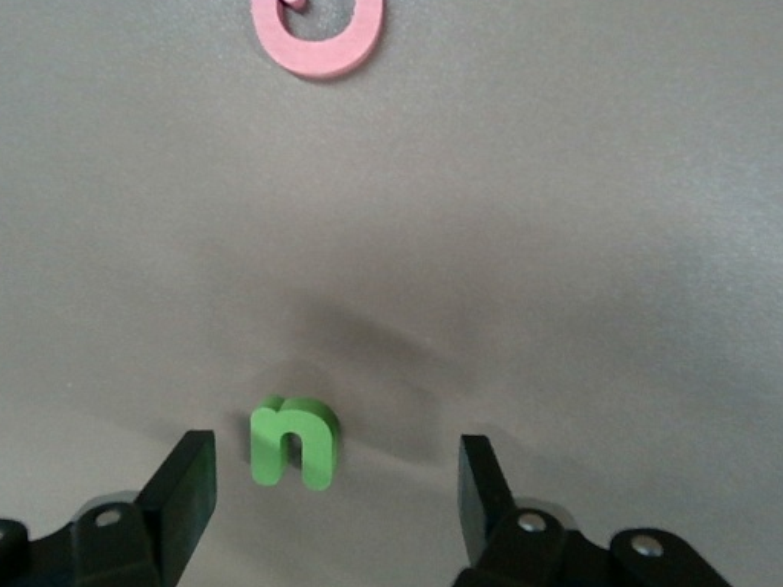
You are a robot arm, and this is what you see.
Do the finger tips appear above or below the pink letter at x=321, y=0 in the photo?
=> below
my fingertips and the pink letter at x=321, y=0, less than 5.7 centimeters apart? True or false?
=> false
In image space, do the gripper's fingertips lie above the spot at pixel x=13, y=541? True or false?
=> true
